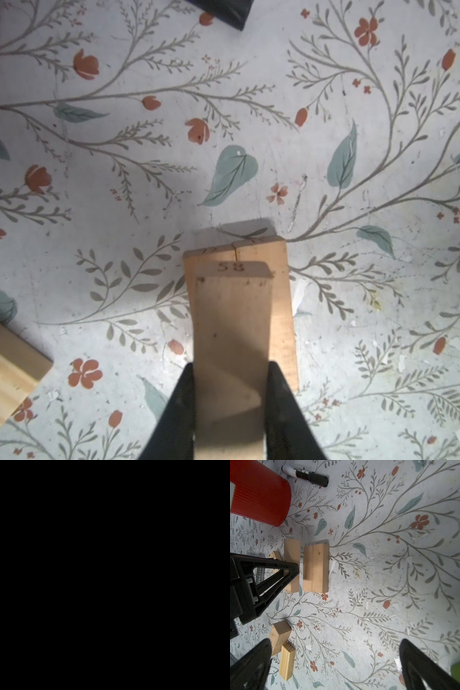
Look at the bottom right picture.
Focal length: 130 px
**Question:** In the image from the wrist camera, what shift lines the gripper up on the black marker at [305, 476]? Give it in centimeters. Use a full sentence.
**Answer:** Depth aside, aligning with the black marker at [305, 476] needs a move of 5 cm to the left and 13 cm up.

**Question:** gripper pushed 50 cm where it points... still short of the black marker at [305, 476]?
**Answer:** no

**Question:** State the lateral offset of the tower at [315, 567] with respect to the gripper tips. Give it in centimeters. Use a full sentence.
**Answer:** The sideways correction needed to align the end effector with the tower at [315, 567] is 3 cm to the left.

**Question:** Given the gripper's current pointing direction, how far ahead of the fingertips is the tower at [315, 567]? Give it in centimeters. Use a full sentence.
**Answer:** The axial distance from the jaws to the tower at [315, 567] is 13 cm.

